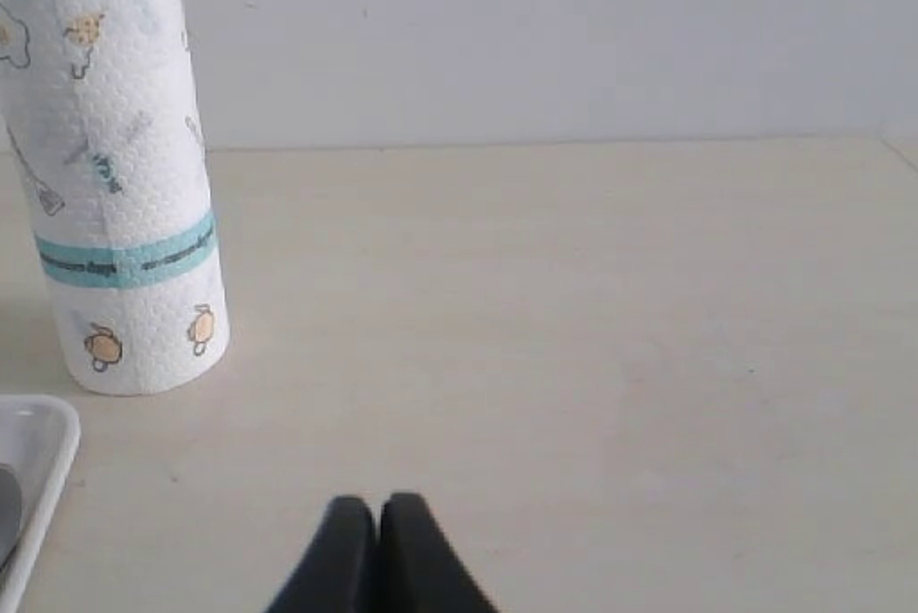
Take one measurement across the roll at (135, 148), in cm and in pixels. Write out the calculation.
True size ≈ 7.7 cm
Edges: (16, 167), (201, 138)
Apparent size = √((201 − 16)² + (167 − 138)²) = 187 px
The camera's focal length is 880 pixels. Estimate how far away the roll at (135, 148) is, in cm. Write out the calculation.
Depth = focal length × true size / apparent size = 880 × 7.7 / 187 = 36.2 cm
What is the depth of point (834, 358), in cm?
44.1
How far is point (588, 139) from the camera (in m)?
0.658
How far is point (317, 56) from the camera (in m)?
0.625
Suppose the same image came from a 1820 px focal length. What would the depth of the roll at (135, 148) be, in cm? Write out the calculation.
Depth = focal length × true size / apparent size = 1820 × 7.7 / 187 = 74.9 cm
